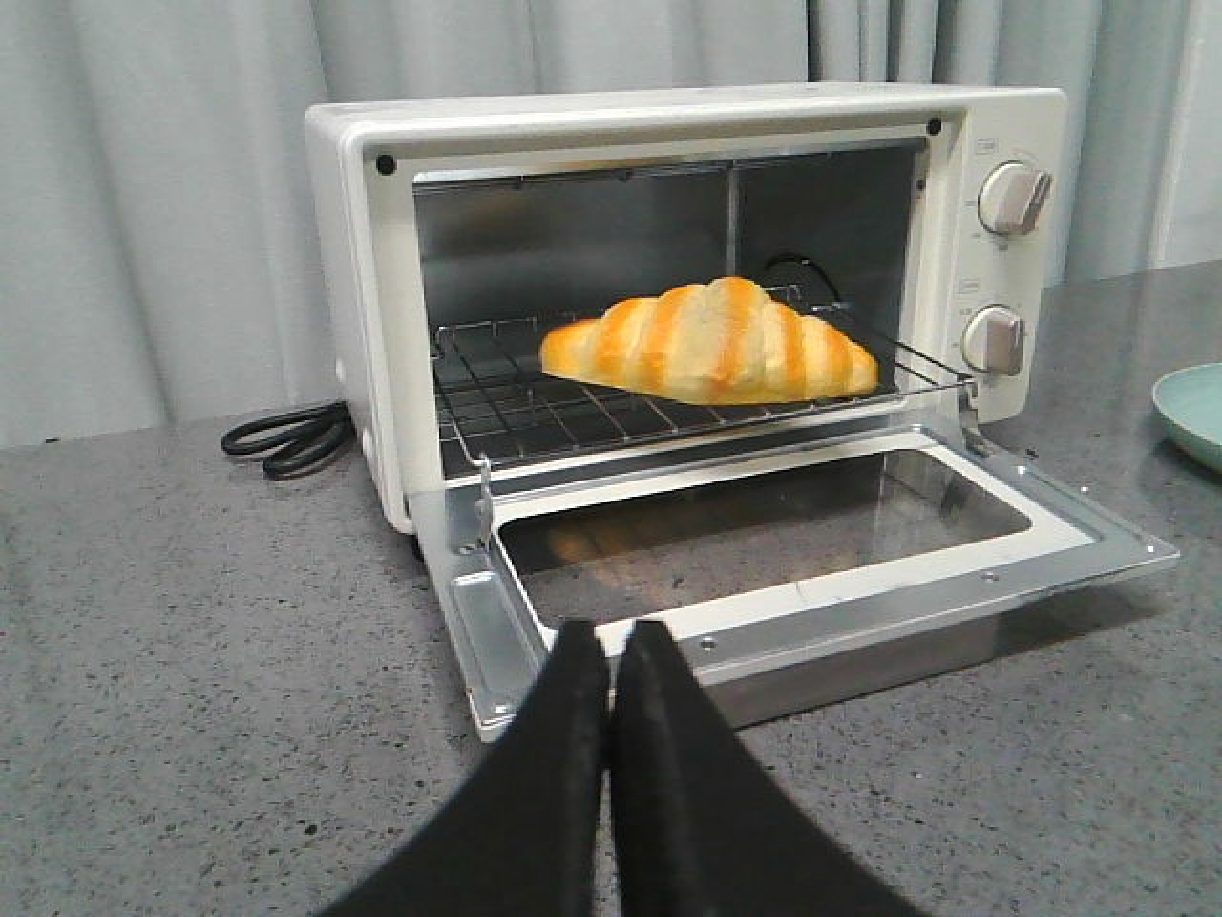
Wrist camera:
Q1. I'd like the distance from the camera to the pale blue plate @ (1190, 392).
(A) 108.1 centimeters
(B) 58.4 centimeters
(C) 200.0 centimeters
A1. B

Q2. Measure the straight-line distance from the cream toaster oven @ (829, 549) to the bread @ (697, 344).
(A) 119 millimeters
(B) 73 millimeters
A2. A

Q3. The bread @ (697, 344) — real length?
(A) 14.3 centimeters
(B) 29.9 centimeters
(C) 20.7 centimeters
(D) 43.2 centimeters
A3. A

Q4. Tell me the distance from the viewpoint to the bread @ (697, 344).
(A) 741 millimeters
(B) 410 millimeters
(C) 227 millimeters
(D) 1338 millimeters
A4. B

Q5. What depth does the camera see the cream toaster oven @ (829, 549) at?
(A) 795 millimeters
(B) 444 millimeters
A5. B

